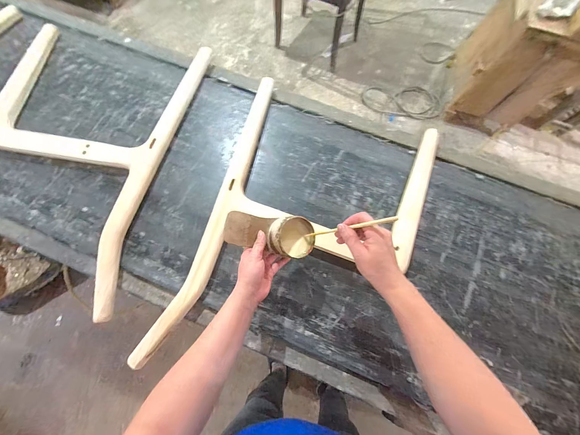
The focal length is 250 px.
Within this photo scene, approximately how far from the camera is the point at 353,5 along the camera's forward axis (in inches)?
61.37

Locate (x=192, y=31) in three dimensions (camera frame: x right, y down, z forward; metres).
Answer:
(-0.687, -1.319, 1.764)

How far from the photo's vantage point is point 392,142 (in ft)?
2.331

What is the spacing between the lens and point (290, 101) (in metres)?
0.755

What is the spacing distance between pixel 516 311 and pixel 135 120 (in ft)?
3.555

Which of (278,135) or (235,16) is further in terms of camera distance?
(235,16)

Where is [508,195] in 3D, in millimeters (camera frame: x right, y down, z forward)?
(582, -57, 665)

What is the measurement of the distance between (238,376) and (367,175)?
1.048 m

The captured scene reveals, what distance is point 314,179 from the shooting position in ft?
2.193

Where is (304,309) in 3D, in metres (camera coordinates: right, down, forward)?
(0.032, 0.210, 0.565)

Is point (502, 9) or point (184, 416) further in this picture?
point (502, 9)

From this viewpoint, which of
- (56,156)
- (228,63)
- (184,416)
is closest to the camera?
(184,416)

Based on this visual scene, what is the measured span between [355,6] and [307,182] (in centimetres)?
156.5

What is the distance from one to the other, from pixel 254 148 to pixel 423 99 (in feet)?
4.683

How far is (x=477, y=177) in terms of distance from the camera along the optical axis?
67.7cm

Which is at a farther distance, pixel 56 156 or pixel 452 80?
pixel 452 80

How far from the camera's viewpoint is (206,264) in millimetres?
565

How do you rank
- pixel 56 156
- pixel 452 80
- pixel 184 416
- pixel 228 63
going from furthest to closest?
pixel 228 63, pixel 452 80, pixel 56 156, pixel 184 416

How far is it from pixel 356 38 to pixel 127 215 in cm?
188.5

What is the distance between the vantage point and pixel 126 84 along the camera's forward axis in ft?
2.467

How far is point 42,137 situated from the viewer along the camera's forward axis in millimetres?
660

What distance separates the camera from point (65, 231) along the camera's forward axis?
1.985 ft

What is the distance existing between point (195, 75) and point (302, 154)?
0.393m
